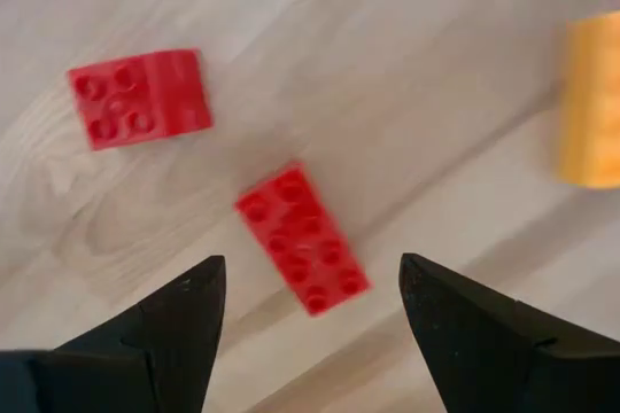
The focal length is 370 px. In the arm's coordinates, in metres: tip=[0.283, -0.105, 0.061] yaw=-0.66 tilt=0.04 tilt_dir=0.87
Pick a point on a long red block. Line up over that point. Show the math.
Long red block: at (303, 235)
Going straight down, the gripper lands at: (302, 220)
Offset right in the picture ≈ 0.001 m
Offset up in the picture ≈ -0.006 m
Picture right, in the arm's axes = (cos(yaw), sin(yaw)) = (cos(-0.66), sin(-0.66)) = (0.790, -0.613)
Picture up, in the arm's axes = (-sin(yaw), cos(yaw)) = (0.613, 0.790)
Move = offset right * picture right + offset up * picture up = 0.001 * (0.790, -0.613) + (-0.006) * (0.613, 0.790) = (-0.003, -0.005) m
New position = tip + move = (0.283, -0.105) + (-0.003, -0.005) = (0.280, -0.110) m
Length of the move = sqrt((-0.003)^2 + (-0.005)^2) = 0.006 m
Lined up already (within 0.02 m)? 0.006 < 0.02, so yes
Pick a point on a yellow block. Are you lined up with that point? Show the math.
Yellow block: at (601, 109)
Going straight down, the gripper lands at: (302, 220)
Offset right in the picture ≈ 0.109 m
Offset up in the picture ≈ 0.045 m
Picture right, in the arm's axes = (cos(yaw), sin(yaw)) = (cos(-0.66), sin(-0.66)) = (0.790, -0.613)
Picture up, in the arm's axes = (-sin(yaw), cos(yaw)) = (0.613, 0.790)
Move = offset right * picture right + offset up * picture up = 0.109 * (0.790, -0.613) + 0.045 * (0.613, 0.790) = (0.114, -0.031) m
New position = tip + move = (0.283, -0.105) + (0.114, -0.031) = (0.397, -0.136) m
Length of the move = sqrt(0.114^2 + (-0.031)^2) = 0.118 m
Lined up (within 0.02 m)? 0.118 >= 0.02, so no
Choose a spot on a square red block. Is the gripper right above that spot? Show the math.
Square red block: at (137, 96)
Going straight down, the gripper lands at: (302, 220)
Offset right in the picture ≈ -0.063 m
Offset up in the picture ≈ 0.051 m
Picture right, in the arm's axes = (cos(yaw), sin(yaw)) = (cos(-0.66), sin(-0.66)) = (0.790, -0.613)
Picture up, in the arm's axes = (-sin(yaw), cos(yaw)) = (0.613, 0.790)
Move = offset right * picture right + offset up * picture up = -0.063 * (0.790, -0.613) + 0.051 * (0.613, 0.790) = (-0.019, 0.079) m
New position = tip + move = (0.283, -0.105) + (-0.019, 0.079) = (0.264, -0.026) m
Length of the move = sqrt((-0.019)^2 + 0.079^2) = 0.081 m
Lined up (within 0.02 m)? 0.081 >= 0.02, so no
